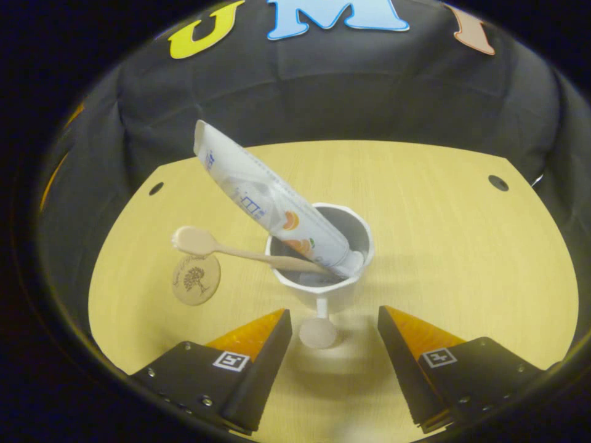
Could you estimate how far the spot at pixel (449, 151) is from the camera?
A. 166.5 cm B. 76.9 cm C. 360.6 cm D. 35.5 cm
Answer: D
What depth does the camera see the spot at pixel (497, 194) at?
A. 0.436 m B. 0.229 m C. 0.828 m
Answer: B
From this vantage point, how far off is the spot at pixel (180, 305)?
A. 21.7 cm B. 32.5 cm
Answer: A
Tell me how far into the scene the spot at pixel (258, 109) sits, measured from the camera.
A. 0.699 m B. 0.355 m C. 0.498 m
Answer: C
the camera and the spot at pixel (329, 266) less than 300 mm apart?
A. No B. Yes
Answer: B
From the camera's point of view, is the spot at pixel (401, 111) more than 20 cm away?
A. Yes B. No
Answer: A
